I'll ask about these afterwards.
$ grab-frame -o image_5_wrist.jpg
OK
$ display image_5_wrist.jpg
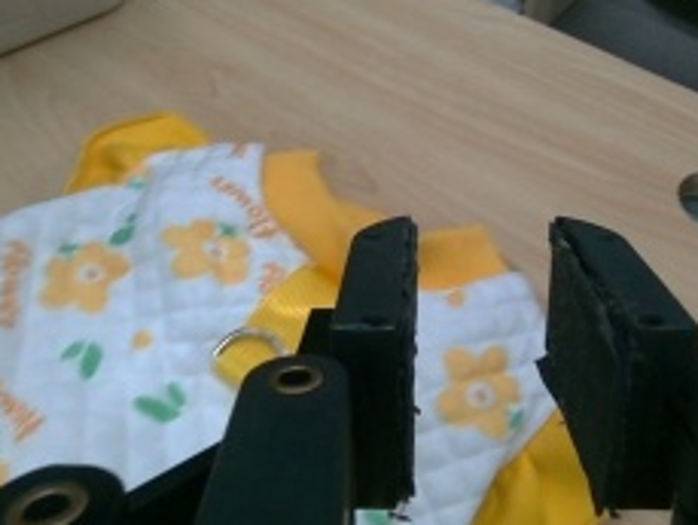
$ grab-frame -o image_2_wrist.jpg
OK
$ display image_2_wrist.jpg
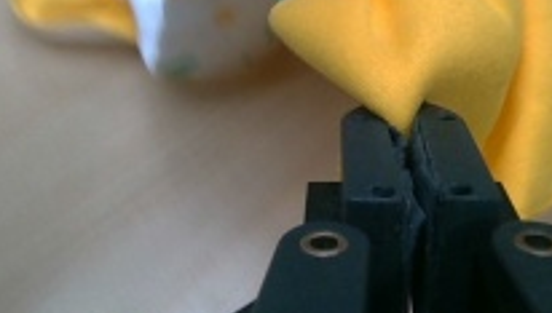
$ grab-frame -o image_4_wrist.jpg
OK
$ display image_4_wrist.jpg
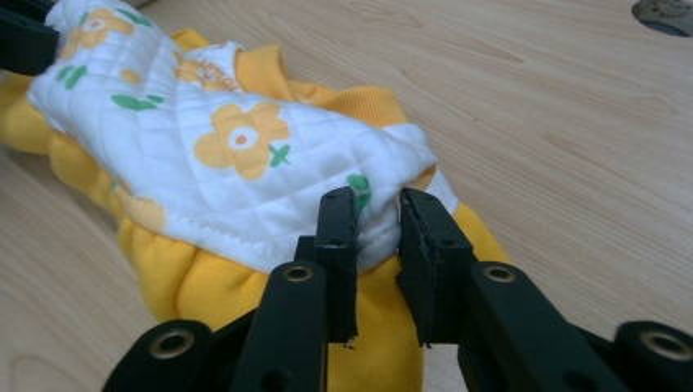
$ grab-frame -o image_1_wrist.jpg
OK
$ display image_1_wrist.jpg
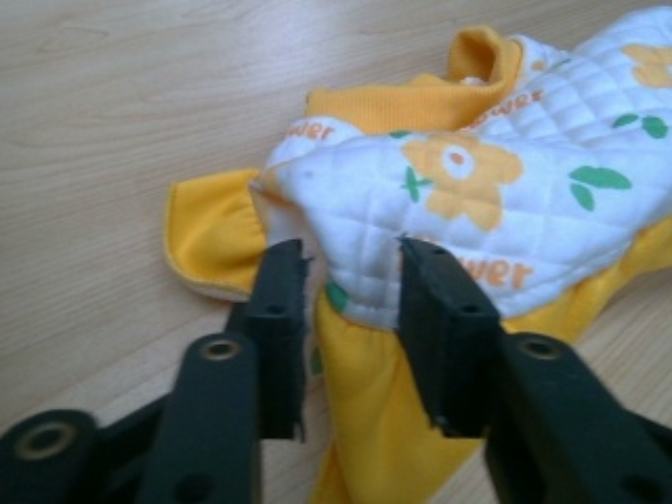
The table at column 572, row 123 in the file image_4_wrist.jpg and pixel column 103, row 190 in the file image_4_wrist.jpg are 22.3 cm apart.
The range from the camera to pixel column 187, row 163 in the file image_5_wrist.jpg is 26.4 cm.
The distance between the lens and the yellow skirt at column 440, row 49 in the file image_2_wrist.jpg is 10.9 cm.
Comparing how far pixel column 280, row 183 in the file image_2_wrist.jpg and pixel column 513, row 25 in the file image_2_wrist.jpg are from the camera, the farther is pixel column 280, row 183 in the file image_2_wrist.jpg.
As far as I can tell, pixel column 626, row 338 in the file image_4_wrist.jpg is 5.3 cm from the camera.
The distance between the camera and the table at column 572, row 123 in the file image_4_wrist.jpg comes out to 18.8 cm.
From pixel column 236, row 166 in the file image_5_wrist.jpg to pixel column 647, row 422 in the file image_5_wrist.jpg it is 20.8 cm.
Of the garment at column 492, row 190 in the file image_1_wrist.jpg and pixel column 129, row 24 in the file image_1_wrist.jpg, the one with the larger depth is pixel column 129, row 24 in the file image_1_wrist.jpg.
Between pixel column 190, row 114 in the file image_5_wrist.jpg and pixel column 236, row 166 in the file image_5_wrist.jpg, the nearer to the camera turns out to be pixel column 236, row 166 in the file image_5_wrist.jpg.
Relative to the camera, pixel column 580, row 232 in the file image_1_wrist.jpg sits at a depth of 10.3 cm.
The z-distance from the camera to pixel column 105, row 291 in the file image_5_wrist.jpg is 23.0 cm.
